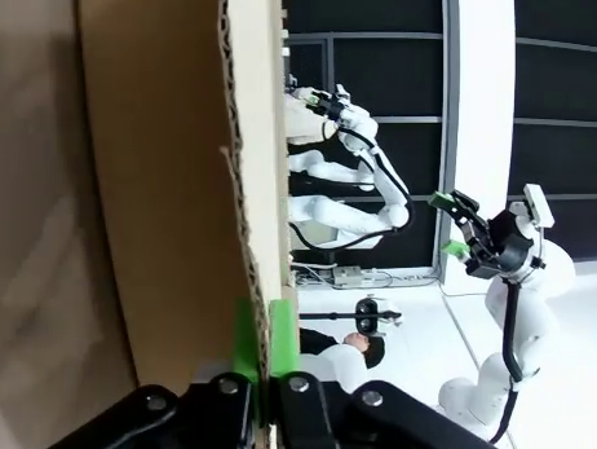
What's farther from the viewpoint: the point at (505, 5) or the point at (534, 369)? -> point at (505, 5)
What's farther from the viewpoint: the point at (534, 256) or the point at (410, 45)? -> point at (410, 45)
What's farther from the viewpoint: the point at (398, 106) or the point at (211, 320)? -> point at (398, 106)
what depth is the point at (428, 317) at
Give it in meters. -> 4.83
How far apart are the point at (505, 5) and the point at (534, 256) in real space, point to point in meters? -> 4.33
What's the length of the vector from the point at (398, 106) to the point at (534, 369) in meters? -> 4.27
From the point at (211, 320), how far is the point at (428, 317) in meters? -> 4.91
